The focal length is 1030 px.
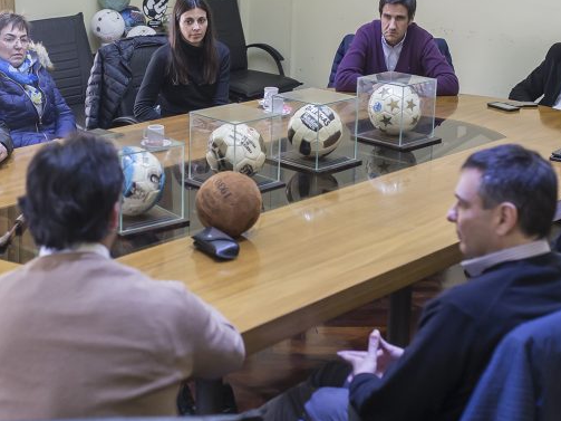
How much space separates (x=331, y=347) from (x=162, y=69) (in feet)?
5.16

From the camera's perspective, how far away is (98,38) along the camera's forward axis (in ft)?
20.7

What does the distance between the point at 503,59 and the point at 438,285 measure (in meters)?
2.01

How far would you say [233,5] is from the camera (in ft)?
22.8

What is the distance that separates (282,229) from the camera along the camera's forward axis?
3120mm

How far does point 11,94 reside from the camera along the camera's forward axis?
4.44 meters

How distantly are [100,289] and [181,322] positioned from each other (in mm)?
175

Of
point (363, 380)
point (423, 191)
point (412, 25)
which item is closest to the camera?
point (363, 380)

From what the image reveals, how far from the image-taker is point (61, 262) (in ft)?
6.23

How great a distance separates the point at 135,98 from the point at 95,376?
321 cm

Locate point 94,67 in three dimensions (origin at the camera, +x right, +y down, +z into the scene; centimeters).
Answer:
(-89, -68, 486)

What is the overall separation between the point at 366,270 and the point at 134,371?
1099 millimetres

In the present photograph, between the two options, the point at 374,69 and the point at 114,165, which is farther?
the point at 374,69

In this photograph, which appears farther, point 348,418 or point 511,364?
point 348,418

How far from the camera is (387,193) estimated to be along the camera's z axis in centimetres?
348

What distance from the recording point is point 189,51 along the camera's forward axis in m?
4.79

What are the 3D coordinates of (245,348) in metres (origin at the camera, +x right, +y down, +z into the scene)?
(-0.08, 0.33, 2.51)

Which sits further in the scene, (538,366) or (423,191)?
(423,191)

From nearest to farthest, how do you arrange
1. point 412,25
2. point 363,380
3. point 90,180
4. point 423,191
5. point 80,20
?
point 90,180 → point 363,380 → point 423,191 → point 412,25 → point 80,20

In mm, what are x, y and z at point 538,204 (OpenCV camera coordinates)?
(545, -13, 2215)

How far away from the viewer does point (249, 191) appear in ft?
9.53

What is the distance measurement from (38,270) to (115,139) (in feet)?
5.00

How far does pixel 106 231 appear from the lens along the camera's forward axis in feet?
6.50
